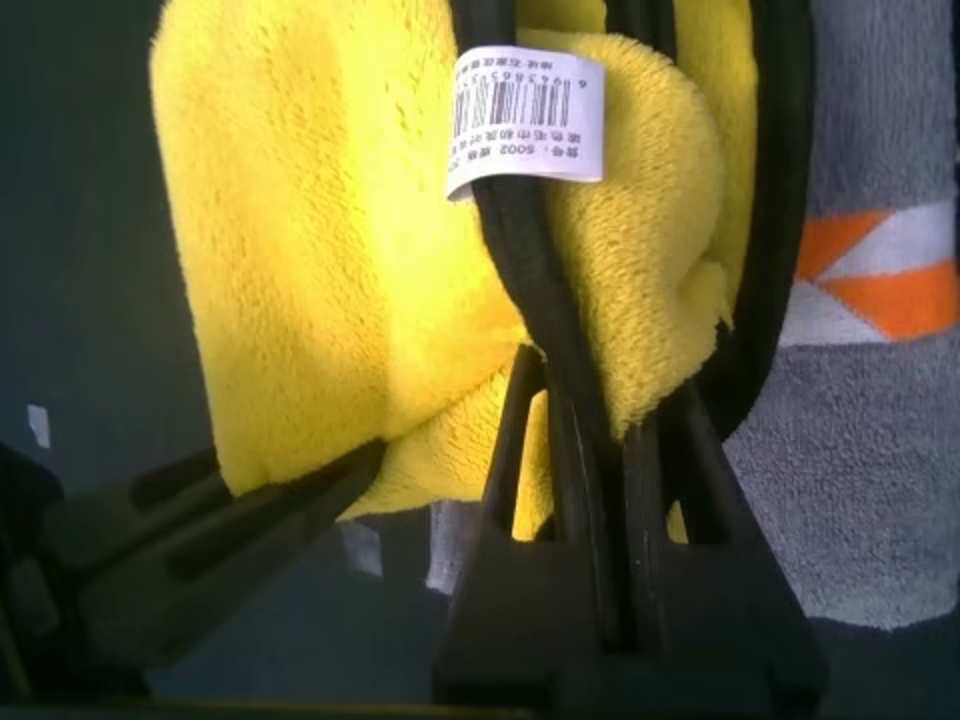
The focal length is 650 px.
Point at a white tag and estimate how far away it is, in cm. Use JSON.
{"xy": [529, 117], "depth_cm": 8.3}
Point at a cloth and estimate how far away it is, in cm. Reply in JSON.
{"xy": [849, 443], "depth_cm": 18.3}
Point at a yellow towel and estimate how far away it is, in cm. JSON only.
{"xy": [359, 323], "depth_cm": 13.0}
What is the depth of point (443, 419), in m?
0.14
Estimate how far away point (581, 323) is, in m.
0.09
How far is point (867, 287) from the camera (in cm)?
16.7
